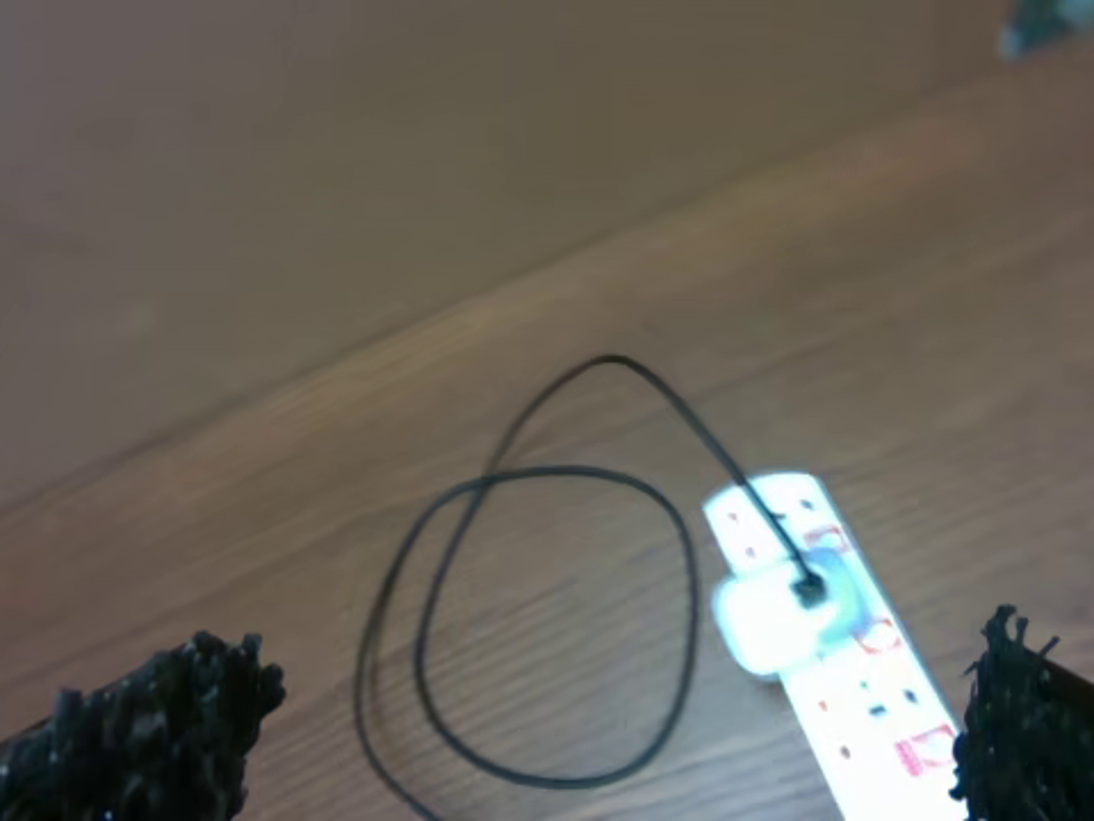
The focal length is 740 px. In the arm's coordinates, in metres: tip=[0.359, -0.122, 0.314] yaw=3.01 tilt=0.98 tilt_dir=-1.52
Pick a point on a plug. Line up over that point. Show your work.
Plug: at (776, 614)
Going straight down, the gripper lands at: (790, 795)
Gap right in the image ≈ 0.004 m
Gap up in the image ≈ 0.075 m
Image right, in the arm's axes = (cos(yaw), sin(yaw)) = (cos(3.01), sin(3.01)) = (-0.991, 0.131)
Image up, in the arm's axes = (-sin(yaw), cos(yaw)) = (-0.131, -0.991)
Move = gap right × image right + gap up × image up = 0.004 × (-0.991, 0.131) + 0.075 × (-0.131, -0.991) = (-0.014, -0.074) m
New position = tip + move = (0.359, -0.122) + (-0.014, -0.074) = (0.345, -0.196) m
Distance to move = √((-0.014)² + (-0.074)²) = 0.075 m
Lined up already (within 0.02 m)? 0.075 ≥ 0.02, so no
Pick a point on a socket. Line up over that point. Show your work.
Socket: at (844, 662)
Going straight down, the gripper lands at: (790, 795)
Gap right in the image ≈ 0.034 m
Gap up in the image ≈ 0.058 m
Image right, in the arm's axes = (cos(yaw), sin(yaw)) = (cos(3.01), sin(3.01)) = (-0.991, 0.131)
Image up, in the arm's axes = (-sin(yaw), cos(yaw)) = (-0.131, -0.991)
Move = gap right × image right + gap up × image up = 0.034 × (-0.991, 0.131) + 0.058 × (-0.131, -0.991) = (-0.041, -0.053) m
New position = tip + move = (0.359, -0.122) + (-0.041, -0.053) = (0.318, -0.175) m
Distance to move = √((-0.041)² + (-0.053)²) = 0.067 m
Lined up already (within 0.02 m)? 0.067 ≥ 0.02, so no
